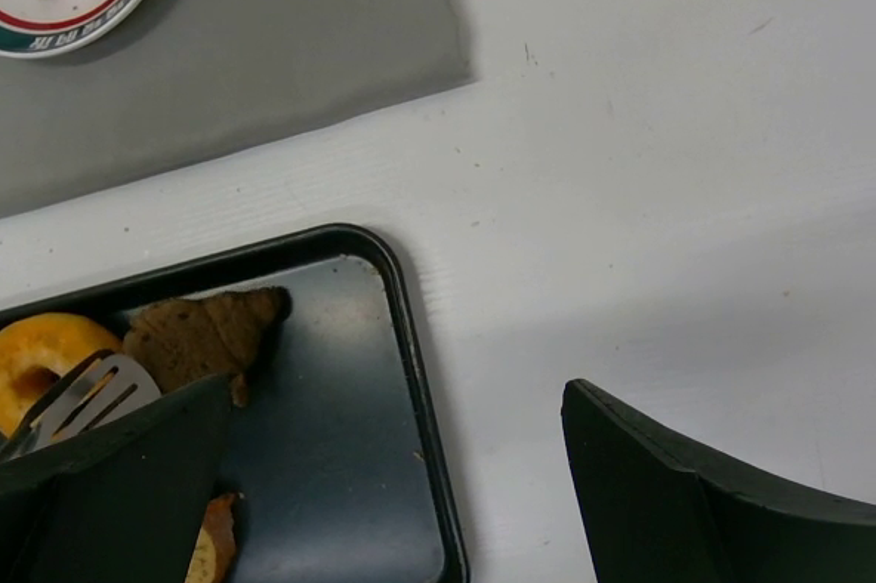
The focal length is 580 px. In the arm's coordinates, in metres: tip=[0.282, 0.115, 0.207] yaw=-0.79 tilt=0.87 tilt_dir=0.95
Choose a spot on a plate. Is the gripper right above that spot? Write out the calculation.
Plate: pixel (9, 21)
Going straight down, the gripper lands at: (475, 345)
Error right in the picture ≈ -0.288 m
Error up in the picture ≈ 0.201 m
Picture right, in the arm's axes = (cos(yaw), sin(yaw)) = (cos(-0.79), sin(-0.79)) = (0.704, -0.710)
Picture up, in the arm's axes = (-sin(yaw), cos(yaw)) = (0.710, 0.704)
Move = error right * picture right + error up * picture up = -0.288 * (0.704, -0.710) + 0.201 * (0.710, 0.704) = (-0.060, 0.346) m
Goal = tip + move = (0.282, 0.115) + (-0.060, 0.346) = (0.222, 0.461) m
Length of the move = sqrt((-0.060)^2 + 0.346^2) = 0.351 m
Lined up (within 0.02 m)? 0.351 >= 0.02, so no
